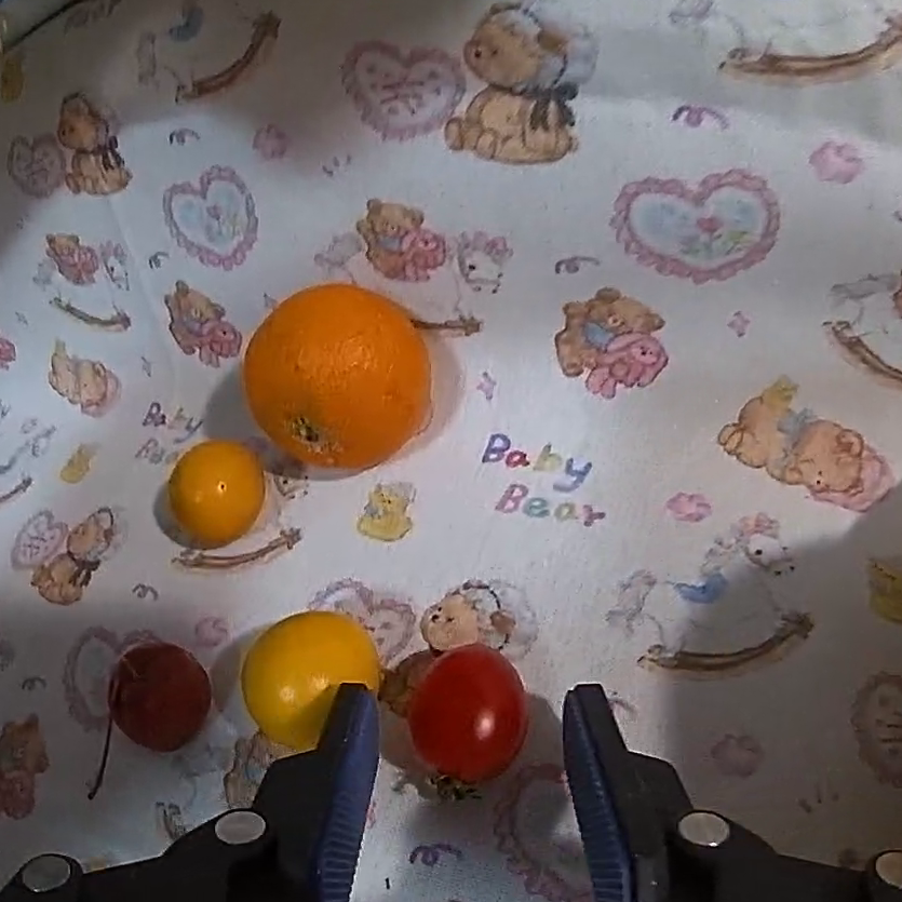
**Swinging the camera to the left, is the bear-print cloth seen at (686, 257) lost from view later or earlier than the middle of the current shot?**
earlier

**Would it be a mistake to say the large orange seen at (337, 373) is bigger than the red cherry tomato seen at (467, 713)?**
no

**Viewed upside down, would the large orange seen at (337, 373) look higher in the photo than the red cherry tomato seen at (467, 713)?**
no

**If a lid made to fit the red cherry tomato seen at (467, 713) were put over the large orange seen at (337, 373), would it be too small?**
yes

